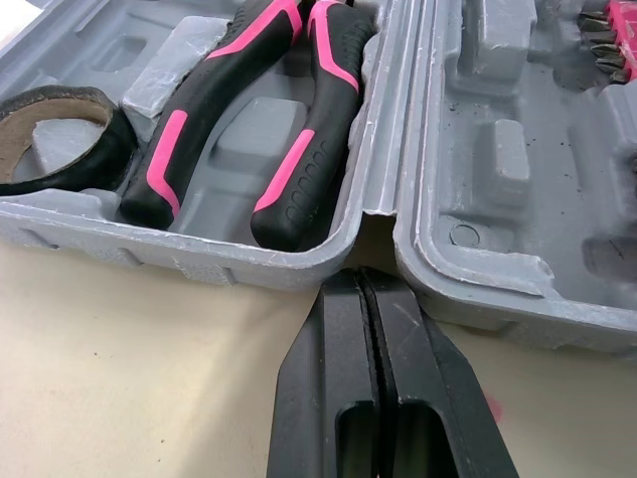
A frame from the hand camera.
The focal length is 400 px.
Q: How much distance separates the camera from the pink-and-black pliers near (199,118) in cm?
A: 10.9 centimeters
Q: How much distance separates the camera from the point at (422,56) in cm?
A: 11.3 centimeters
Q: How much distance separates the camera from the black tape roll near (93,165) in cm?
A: 10.5 centimeters
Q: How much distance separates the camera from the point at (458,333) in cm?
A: 9.7 centimeters
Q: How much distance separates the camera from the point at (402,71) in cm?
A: 10.8 centimeters
